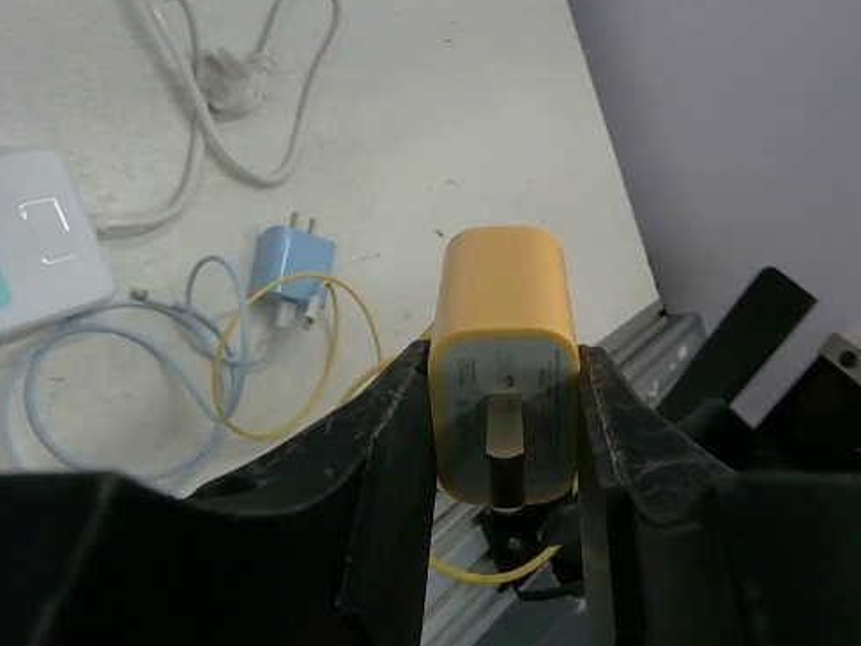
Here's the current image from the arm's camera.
If a photographer sorted just the small blue plug at [294, 255] and the yellow plug at [501, 356] into near and far layers, would the small blue plug at [294, 255] go in the background or the foreground?
the background
If you stood behind the camera looking the way it points, which hand would be on the side of the small blue plug at [294, 255]: left or right?
left
Suppose the picture is mirrored top-to-bottom. Is the small blue plug at [294, 255] then to the left or right of the yellow plug at [501, 356]?
left
